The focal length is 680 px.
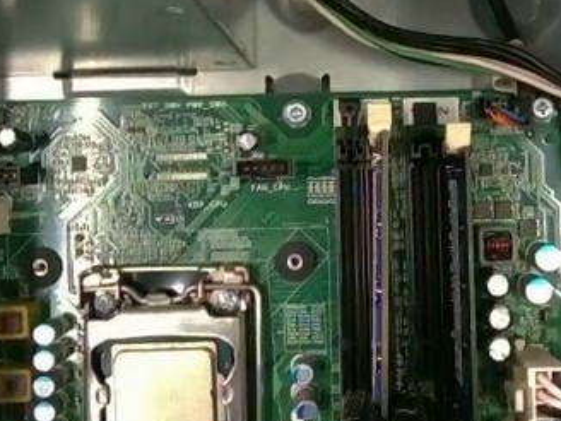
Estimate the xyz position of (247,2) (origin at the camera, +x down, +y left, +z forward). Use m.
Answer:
(-0.059, 0.009, 0.191)

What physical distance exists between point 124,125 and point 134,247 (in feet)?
0.118

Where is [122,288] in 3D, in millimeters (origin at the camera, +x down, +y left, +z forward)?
(22, 45, 203)

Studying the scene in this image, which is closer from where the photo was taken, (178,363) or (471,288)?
(471,288)

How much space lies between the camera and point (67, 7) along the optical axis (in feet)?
0.433

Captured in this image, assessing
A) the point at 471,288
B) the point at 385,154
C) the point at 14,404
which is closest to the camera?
the point at 471,288

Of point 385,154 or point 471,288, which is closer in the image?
point 471,288

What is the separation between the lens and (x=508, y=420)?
0.191 metres

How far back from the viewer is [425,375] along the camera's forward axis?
190 mm

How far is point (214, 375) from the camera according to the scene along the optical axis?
20.0cm

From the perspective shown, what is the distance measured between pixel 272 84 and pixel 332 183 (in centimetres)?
3.7

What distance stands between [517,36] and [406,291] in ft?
0.279

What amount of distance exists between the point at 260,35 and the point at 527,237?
0.101 meters

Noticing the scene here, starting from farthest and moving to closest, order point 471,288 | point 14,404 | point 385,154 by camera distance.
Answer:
1. point 14,404
2. point 385,154
3. point 471,288

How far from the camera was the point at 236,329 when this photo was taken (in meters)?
0.199

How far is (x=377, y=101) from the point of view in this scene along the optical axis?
190 millimetres

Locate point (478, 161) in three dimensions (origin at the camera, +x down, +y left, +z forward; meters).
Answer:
(-0.014, -0.058, 0.195)

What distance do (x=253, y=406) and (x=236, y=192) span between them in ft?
0.203

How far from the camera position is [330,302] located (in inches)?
7.89

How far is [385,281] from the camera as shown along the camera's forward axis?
189 mm

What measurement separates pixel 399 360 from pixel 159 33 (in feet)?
0.355

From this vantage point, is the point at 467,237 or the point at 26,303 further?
the point at 26,303

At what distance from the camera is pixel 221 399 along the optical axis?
0.200 meters
